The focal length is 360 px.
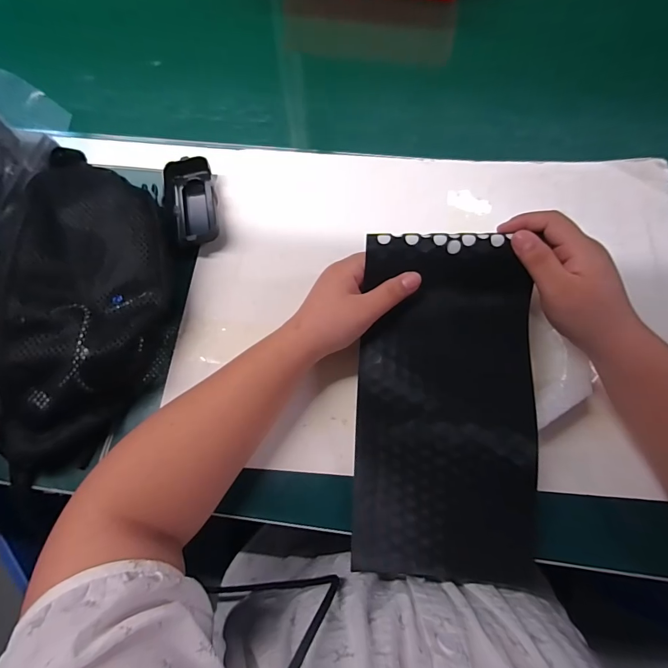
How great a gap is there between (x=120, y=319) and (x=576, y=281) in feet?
1.168

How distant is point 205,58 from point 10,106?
2.489 ft

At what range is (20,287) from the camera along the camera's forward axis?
28.6 cm

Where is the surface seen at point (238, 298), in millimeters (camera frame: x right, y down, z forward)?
(-95, -36, 362)

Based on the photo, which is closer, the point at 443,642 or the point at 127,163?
the point at 443,642

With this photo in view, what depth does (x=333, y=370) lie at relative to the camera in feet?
1.076

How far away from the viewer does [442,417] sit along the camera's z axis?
0.925 feet

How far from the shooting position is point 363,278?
297 millimetres

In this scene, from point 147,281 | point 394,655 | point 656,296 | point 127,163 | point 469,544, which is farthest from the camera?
point 127,163

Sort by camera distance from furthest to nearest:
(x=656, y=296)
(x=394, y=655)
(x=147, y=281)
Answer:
(x=656, y=296)
(x=147, y=281)
(x=394, y=655)

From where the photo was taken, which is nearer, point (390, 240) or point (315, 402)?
point (390, 240)

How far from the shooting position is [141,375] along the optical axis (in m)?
0.332

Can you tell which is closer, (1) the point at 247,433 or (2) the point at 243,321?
(1) the point at 247,433

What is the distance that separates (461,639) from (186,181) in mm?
472

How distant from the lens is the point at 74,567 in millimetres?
210

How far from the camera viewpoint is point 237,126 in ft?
1.490

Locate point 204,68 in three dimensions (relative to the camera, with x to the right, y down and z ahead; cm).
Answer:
(-34.8, -71.2, 97.1)

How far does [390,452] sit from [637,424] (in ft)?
0.612

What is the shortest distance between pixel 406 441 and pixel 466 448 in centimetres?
4.5

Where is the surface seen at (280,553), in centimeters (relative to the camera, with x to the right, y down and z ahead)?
(-6.4, 26.0, 42.9)

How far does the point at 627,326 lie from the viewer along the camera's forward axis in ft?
0.814

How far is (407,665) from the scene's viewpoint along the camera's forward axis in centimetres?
21.0

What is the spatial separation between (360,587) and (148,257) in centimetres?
32.0
